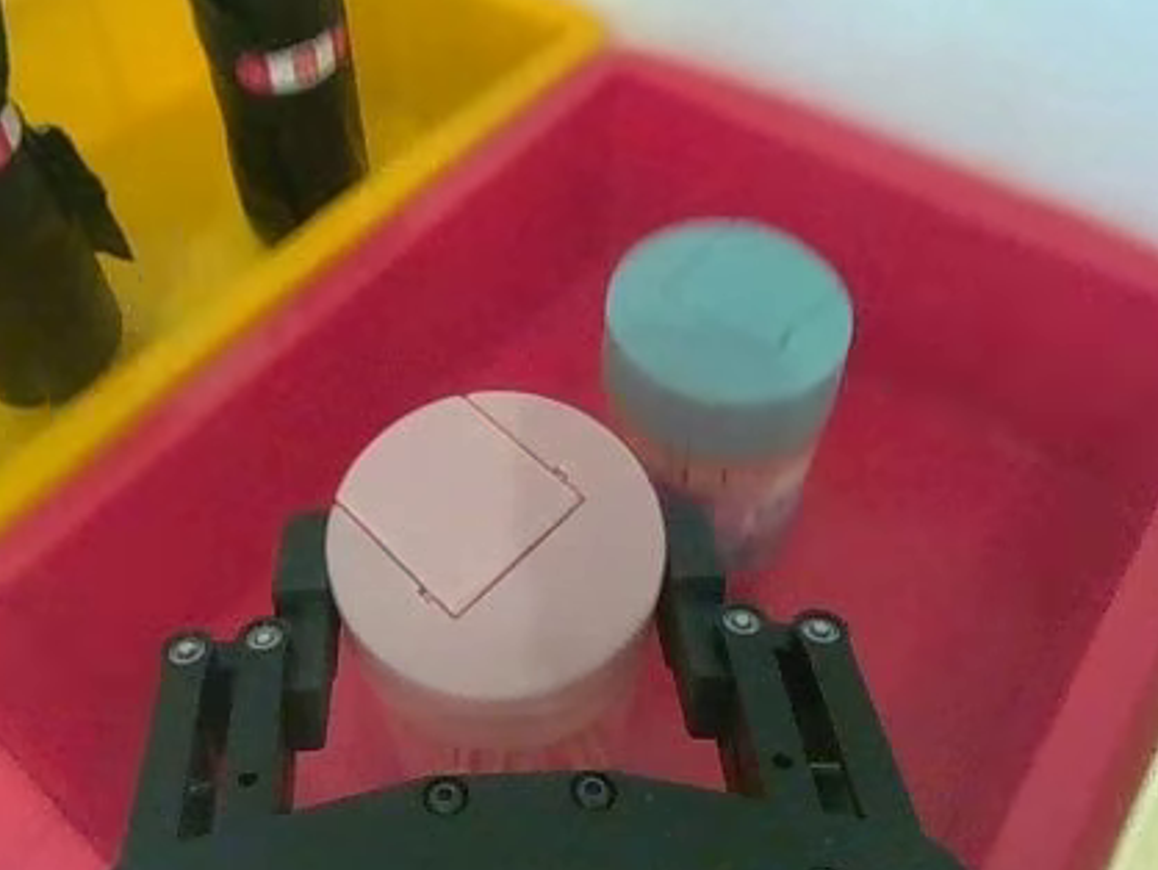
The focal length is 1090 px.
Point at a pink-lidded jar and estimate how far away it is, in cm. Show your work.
Position in the image: (494, 533)
Edges: (334, 589), (661, 576)
Size in the image = √((661 − 334)² + (589 − 576)²) = 327 px
Actual size ≈ 4.4 cm
Distance from the camera = focal length × actual size ÷ size in the image = 1090 × 4.4 ÷ 327 = 14.7 cm
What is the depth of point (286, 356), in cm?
24.2
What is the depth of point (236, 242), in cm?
36.0
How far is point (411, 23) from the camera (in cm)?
36.2
